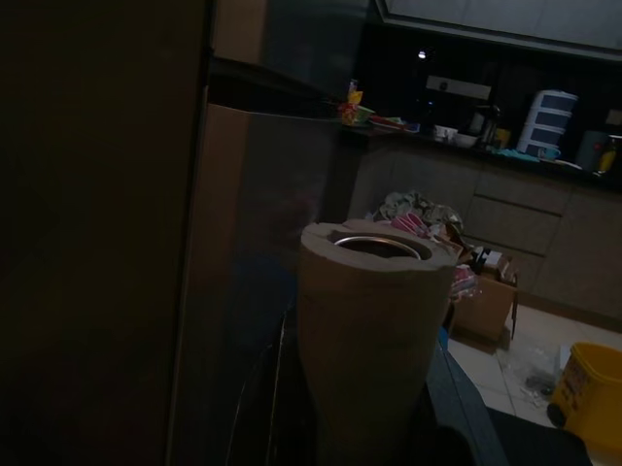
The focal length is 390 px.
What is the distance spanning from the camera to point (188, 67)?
14.34 inches

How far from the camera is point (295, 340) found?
0.070 m

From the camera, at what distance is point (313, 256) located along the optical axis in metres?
0.063

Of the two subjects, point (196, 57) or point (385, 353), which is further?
point (196, 57)

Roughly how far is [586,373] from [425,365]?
1.336 m

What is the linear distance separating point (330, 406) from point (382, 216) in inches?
66.29

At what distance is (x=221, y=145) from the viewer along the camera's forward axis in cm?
38.9

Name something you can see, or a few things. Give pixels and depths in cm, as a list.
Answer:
- broom pole (374, 320): 5.9 cm

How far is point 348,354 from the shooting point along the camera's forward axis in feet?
0.201

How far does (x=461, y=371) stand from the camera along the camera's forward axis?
73mm

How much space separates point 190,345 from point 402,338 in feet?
1.461

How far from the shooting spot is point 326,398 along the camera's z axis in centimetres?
6.5

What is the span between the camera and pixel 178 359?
0.461 metres

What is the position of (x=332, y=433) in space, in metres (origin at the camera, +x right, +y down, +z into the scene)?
(0.004, 0.034, 0.066)

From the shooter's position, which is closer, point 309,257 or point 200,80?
point 309,257

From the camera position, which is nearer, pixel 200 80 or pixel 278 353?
pixel 278 353

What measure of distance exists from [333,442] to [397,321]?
2.5 centimetres

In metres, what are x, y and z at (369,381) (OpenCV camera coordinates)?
(0.009, 0.024, 0.062)
